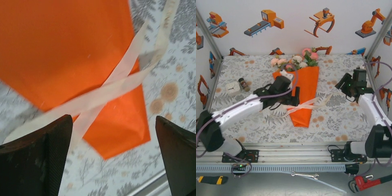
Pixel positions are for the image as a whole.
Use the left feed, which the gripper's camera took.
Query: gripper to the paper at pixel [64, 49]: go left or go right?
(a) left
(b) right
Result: (a)
